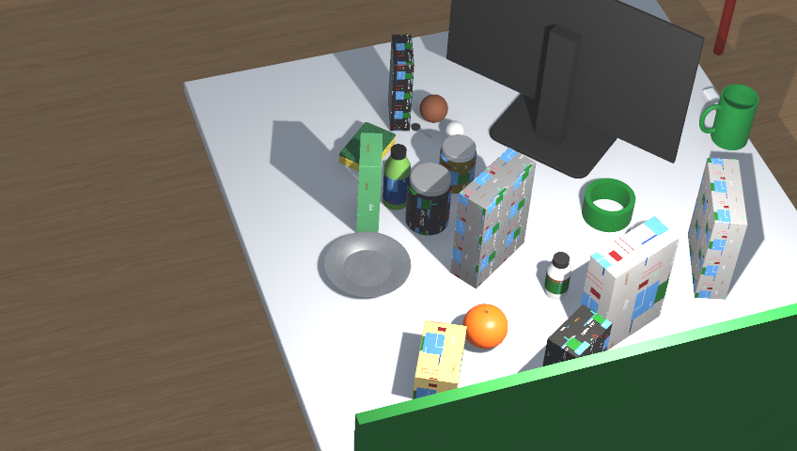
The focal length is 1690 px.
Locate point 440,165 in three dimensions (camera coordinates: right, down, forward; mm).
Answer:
(77, -110, 3112)

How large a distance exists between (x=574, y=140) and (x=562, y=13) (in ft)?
1.005

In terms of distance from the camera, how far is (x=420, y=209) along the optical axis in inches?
122.19

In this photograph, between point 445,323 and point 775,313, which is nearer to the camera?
point 775,313

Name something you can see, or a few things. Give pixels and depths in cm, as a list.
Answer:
- charger (711,97): 341.8 cm
- box (717,228): 294.5 cm

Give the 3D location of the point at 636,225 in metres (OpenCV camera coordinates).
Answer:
(0.438, -0.001, 3.100)

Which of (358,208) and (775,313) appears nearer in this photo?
(775,313)

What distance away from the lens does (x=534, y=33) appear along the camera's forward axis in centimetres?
320.3

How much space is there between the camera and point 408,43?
3252 mm

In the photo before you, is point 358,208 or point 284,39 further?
point 284,39

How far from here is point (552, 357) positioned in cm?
281.1

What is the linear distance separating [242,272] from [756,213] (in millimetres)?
1321

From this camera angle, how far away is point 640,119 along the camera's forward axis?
125.60 inches

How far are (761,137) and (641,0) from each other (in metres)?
0.905

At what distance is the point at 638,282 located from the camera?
114.05 inches

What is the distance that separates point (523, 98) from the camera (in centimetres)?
340.8

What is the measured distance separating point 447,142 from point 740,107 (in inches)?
24.25

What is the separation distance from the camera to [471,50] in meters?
3.328
